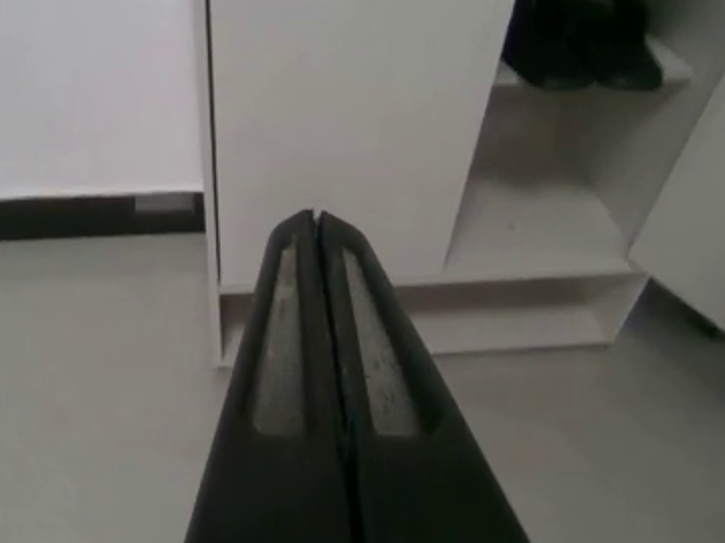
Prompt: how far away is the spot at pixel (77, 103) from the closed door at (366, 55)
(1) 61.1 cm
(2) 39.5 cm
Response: 2

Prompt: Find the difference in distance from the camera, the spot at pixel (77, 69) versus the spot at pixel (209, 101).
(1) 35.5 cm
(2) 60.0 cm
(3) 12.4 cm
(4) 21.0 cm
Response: 4

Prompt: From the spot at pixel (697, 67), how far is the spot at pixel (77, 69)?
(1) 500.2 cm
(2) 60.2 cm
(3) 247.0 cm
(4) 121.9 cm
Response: 2

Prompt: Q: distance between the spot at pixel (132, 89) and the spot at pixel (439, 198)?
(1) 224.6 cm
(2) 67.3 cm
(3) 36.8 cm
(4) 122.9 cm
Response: 3

